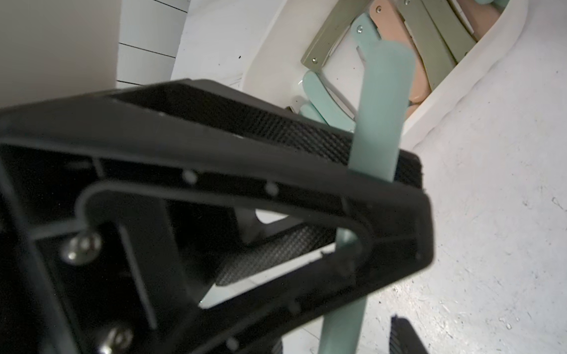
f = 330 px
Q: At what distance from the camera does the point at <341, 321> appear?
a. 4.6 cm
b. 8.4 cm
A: b. 8.4 cm
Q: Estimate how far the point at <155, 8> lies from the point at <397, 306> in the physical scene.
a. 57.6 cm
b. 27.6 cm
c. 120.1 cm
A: a. 57.6 cm
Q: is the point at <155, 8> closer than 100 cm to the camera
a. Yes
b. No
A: a. Yes
